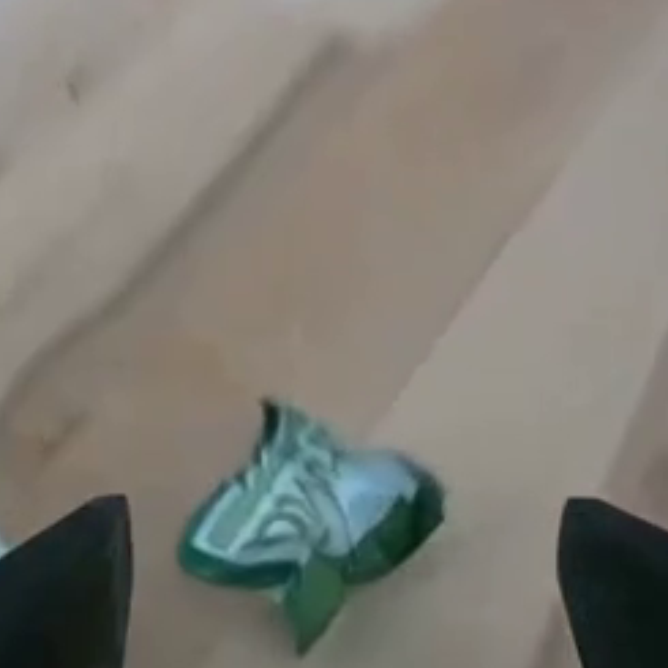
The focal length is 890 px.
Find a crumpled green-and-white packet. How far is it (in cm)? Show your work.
Pixel: (306, 516)
Opposite edges: (239, 471), (382, 576)
Size in pixels = √((382 − 239)² + (576 − 471)²) = 177 px
Actual size ≈ 2.9 cm
Distance from the camera = focal length × actual size ÷ size in pixels = 890 × 2.9 ÷ 177 = 14.6 cm
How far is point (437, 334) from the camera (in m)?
0.17
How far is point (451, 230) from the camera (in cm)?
17.8
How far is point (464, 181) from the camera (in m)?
0.18
